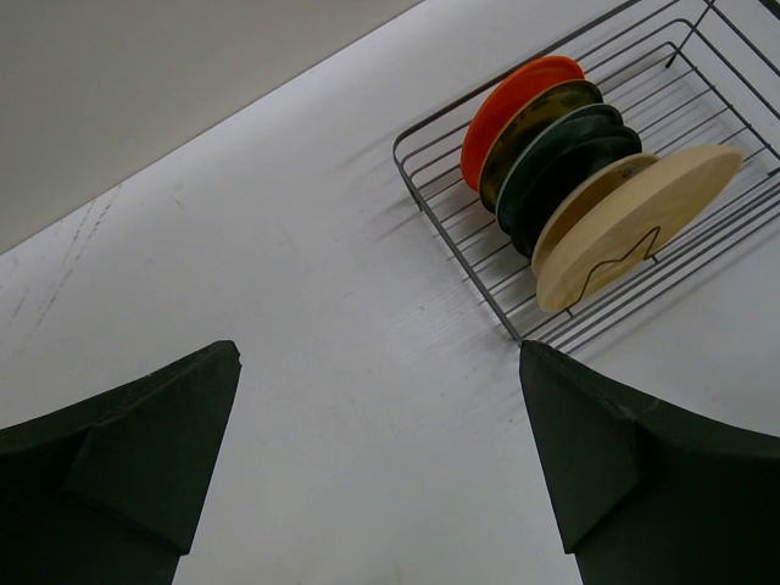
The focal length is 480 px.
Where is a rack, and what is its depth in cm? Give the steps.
Pixel: (689, 82)
Edges: (545, 47), (686, 289)
Size in the image = sqrt((686 - 545)**2 + (289 - 47)**2) = 280 px
Real size ~ 33.6 cm
Depth = focal length * real size / size in the image = 480 * 33.6 / 280 = 57.6 cm
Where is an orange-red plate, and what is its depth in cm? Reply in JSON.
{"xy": [545, 72], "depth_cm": 42.5}
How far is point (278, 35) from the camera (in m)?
0.52
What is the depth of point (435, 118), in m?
0.58
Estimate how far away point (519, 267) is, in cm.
52.3
